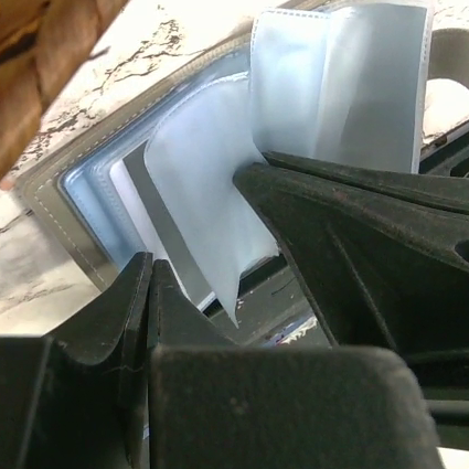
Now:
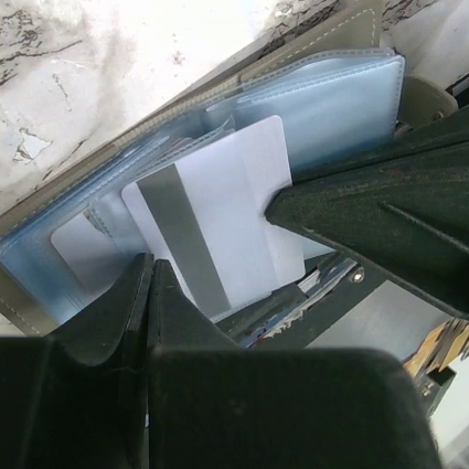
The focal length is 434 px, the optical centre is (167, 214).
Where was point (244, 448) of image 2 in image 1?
on the gripper
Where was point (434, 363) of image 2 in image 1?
hidden
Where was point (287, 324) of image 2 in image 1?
[302, 333]
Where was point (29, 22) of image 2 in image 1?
[176, 29]
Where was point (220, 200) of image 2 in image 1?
hidden
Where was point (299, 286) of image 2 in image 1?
hidden
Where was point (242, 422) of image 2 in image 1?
on the gripper
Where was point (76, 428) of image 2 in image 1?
on the gripper
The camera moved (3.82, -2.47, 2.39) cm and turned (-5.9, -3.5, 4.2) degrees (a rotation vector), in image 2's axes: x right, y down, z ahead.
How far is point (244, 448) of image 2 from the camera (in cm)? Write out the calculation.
Same point in image 1: it moves with the camera, so can't triangulate
Estimated depth ≈ 2.8 cm
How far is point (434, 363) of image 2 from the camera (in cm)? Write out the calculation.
Same point in image 1: hidden, so can't triangulate
Estimated depth ≈ 57.3 cm
